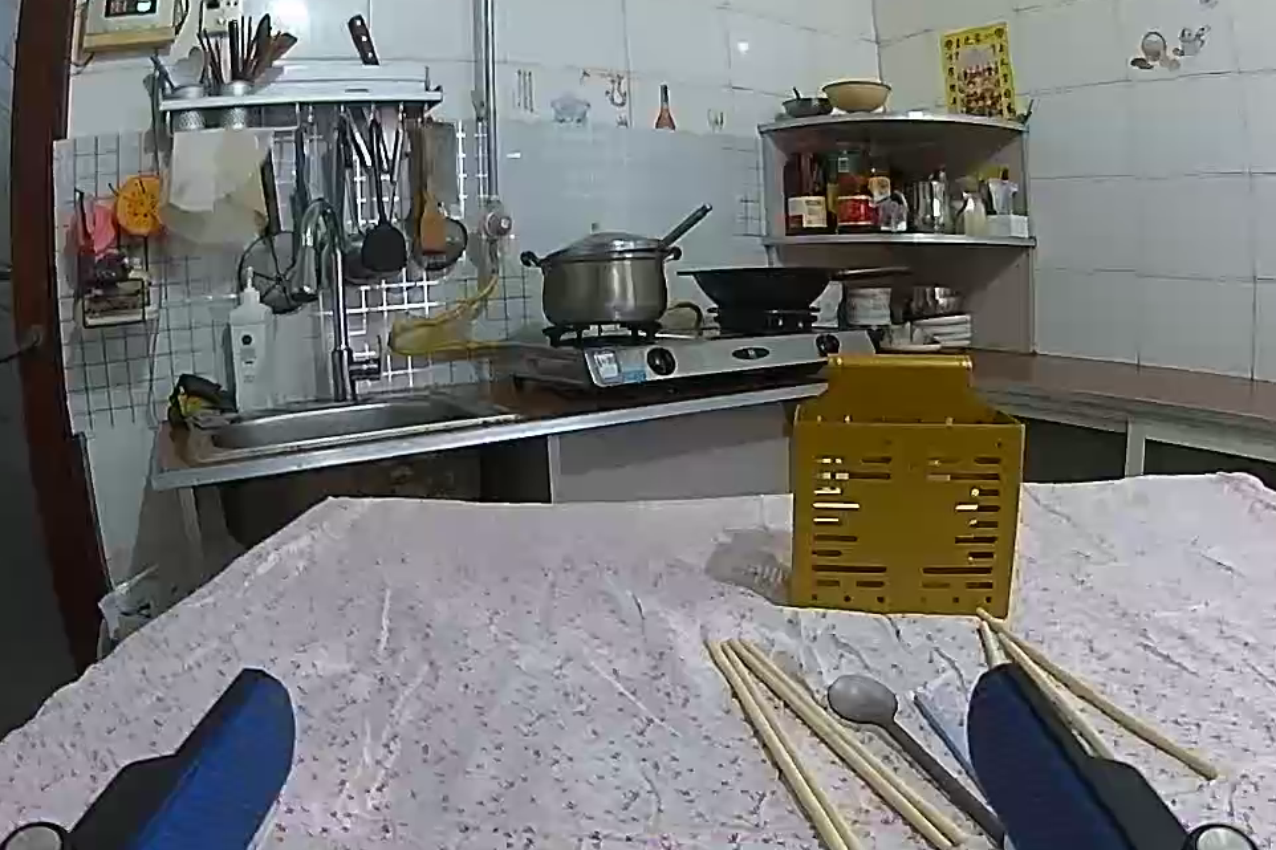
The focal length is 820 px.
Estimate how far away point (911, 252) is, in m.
2.31
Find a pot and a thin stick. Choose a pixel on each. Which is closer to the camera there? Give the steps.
Pot: at (600, 281), depth ≈ 152.2 cm
Thin stick: at (726, 665), depth ≈ 46.3 cm
Compare the depths: 46.3 < 152.2
Closer: thin stick
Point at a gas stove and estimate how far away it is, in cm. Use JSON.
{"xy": [622, 360], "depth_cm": 142.8}
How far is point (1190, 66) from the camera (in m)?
1.49
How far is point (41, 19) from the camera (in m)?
1.19
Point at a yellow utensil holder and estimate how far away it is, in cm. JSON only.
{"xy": [902, 467], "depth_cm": 50.5}
